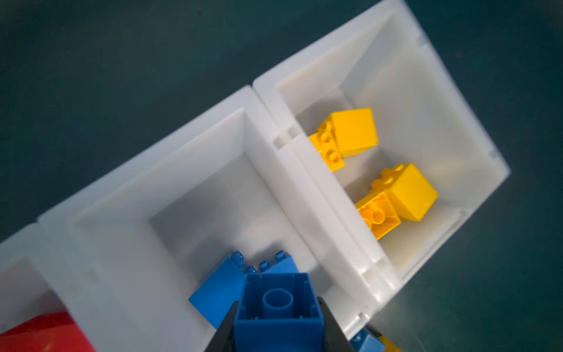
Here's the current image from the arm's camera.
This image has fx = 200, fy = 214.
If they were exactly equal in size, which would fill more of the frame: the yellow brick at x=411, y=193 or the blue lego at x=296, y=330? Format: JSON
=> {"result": "the blue lego"}
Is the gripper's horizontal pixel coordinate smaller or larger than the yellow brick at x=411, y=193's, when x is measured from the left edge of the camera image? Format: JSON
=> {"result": "smaller"}
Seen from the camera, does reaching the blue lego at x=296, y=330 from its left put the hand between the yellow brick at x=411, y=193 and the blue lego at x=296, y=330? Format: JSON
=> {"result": "no"}
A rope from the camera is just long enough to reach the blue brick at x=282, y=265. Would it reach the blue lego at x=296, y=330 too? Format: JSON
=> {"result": "yes"}
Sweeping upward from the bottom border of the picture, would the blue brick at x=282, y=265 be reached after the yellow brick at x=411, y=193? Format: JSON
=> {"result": "no"}
